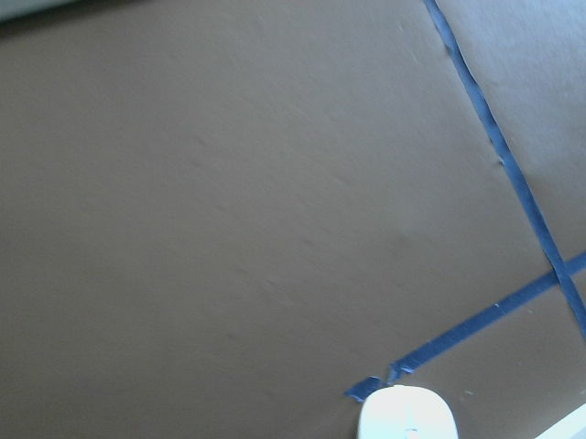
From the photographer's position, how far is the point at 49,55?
0.771 feet

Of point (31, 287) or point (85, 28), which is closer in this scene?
point (31, 287)

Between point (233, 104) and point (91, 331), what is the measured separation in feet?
0.48

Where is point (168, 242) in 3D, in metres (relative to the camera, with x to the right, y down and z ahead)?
(-0.068, 0.011, 0.234)

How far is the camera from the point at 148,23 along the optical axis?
247 millimetres

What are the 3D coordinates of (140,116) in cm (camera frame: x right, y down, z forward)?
(-8.6, -5.9, 23.9)

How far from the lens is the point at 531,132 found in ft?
0.92

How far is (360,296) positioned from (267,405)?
0.260ft

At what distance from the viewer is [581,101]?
11.45 inches

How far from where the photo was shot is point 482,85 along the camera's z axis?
278 millimetres

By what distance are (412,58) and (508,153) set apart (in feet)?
0.29

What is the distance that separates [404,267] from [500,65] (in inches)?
5.99

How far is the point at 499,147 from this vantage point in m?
0.28

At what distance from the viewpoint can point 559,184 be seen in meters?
0.28

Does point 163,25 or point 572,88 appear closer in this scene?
point 163,25

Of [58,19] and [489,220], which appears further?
[489,220]

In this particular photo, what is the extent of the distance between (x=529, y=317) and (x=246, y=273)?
178 mm

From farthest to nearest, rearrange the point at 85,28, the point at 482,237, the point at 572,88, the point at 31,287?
the point at 572,88
the point at 482,237
the point at 85,28
the point at 31,287

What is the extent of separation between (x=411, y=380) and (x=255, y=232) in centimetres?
12.5

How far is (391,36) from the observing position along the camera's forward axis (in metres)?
0.27

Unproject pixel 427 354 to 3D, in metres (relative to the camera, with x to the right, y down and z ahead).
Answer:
(0.079, 0.078, 0.251)

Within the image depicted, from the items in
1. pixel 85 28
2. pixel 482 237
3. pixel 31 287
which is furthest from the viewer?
pixel 482 237

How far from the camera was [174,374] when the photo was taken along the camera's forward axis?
8.90 inches
